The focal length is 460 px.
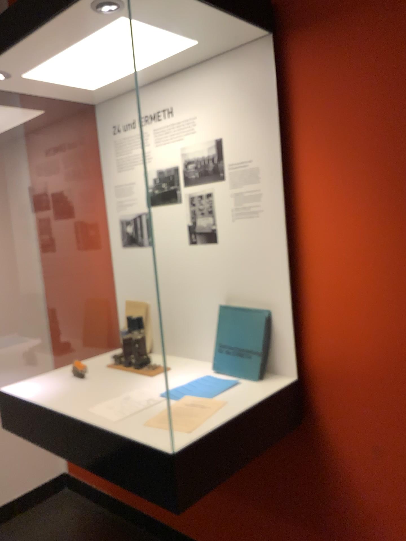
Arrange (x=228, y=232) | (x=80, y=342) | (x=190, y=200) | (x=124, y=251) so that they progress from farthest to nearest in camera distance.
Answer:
(x=80, y=342)
(x=124, y=251)
(x=190, y=200)
(x=228, y=232)

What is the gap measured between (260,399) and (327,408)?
256mm

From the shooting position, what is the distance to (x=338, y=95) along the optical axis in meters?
1.30

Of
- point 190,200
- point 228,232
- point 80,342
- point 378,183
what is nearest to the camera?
point 378,183

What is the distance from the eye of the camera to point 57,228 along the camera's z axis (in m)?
2.35

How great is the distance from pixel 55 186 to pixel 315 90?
4.34 ft

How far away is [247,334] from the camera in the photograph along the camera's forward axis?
153cm

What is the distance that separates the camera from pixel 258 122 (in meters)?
1.46

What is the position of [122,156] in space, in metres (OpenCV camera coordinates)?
(-0.33, -0.45, 1.92)

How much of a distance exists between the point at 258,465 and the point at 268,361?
42 centimetres

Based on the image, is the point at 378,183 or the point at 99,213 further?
the point at 99,213

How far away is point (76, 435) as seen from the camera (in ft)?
4.38

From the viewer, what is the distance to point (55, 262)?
242cm

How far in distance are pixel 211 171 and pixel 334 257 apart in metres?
0.54

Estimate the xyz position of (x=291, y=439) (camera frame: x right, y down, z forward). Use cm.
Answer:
(31, 60, 157)

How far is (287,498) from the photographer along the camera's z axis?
1593 millimetres

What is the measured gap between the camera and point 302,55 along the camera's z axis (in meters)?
1.37

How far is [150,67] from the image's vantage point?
1.66 meters

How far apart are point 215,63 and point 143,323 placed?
105 centimetres

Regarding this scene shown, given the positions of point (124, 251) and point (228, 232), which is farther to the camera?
point (124, 251)

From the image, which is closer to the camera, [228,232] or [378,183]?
[378,183]

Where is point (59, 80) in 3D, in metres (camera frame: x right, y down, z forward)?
(-0.73, -0.94, 2.34)

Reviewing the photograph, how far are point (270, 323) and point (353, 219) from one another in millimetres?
436
